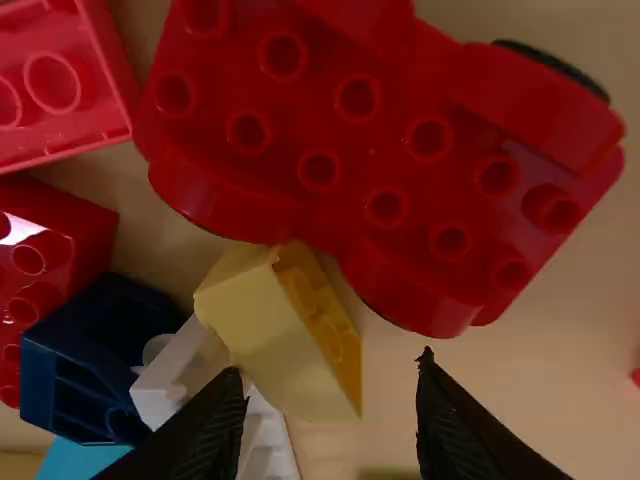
**Is the separation between the yellow block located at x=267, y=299 and the tool tip below 7 centimetres?**
yes

